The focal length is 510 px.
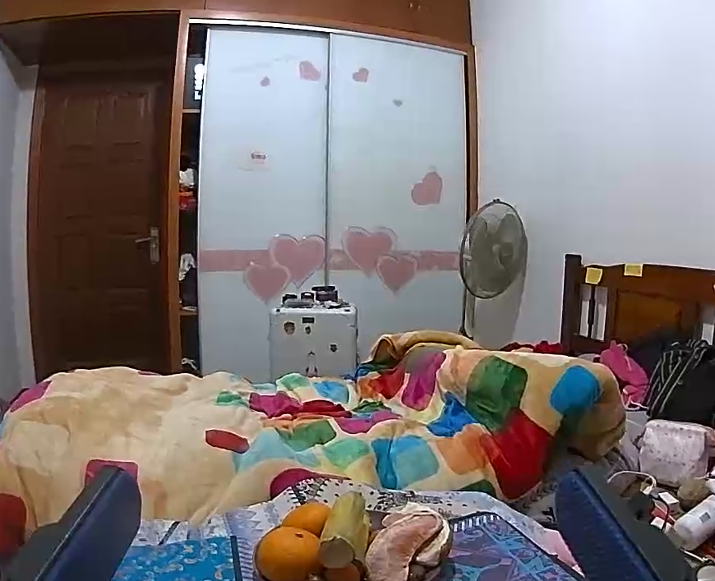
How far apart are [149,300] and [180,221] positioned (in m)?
0.700

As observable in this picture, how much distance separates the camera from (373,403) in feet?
4.334

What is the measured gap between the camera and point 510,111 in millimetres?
2316

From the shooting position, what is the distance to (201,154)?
2.236m

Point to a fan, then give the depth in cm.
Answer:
[492, 257], 210.9 cm

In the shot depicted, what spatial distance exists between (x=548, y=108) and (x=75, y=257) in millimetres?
2585

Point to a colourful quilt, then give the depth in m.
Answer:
(348, 430), 0.977 m

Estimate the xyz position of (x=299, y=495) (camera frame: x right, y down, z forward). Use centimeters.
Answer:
(-8.3, 29.3, 67.9)

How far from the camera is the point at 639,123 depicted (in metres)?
1.549

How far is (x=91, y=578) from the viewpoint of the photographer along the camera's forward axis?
0.082 meters

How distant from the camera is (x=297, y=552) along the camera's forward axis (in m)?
0.411

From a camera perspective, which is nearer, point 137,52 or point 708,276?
point 708,276

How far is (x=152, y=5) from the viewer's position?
2.031m

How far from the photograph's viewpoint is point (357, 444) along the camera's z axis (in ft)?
2.888

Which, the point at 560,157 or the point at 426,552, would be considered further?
the point at 560,157

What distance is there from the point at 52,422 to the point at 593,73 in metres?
2.106

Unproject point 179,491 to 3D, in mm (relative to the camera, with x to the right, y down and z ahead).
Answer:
(-276, 307, 704)

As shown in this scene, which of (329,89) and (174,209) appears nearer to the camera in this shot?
(174,209)

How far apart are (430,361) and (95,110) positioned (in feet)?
8.179
